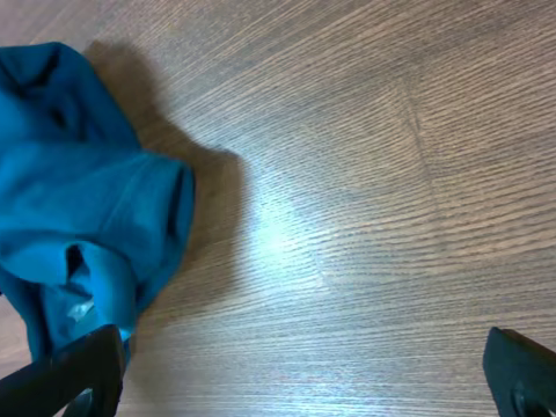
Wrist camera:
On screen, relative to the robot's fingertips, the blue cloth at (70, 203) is higher.
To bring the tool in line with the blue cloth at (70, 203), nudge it left.
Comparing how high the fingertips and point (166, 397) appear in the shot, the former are higher.
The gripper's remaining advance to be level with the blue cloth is 14.1 centimetres.
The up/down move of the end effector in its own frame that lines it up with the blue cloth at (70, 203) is 2.4 centimetres down.
